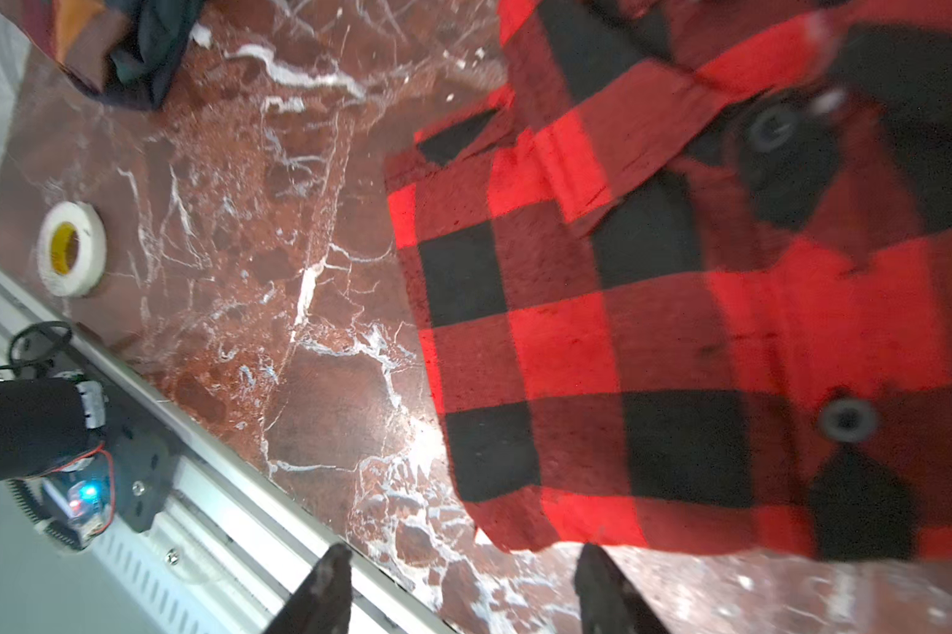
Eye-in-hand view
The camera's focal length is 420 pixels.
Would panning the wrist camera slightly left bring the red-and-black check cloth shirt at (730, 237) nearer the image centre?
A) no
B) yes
A
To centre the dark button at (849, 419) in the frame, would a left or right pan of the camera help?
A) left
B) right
B
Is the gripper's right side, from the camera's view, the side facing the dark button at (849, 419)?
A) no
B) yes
B
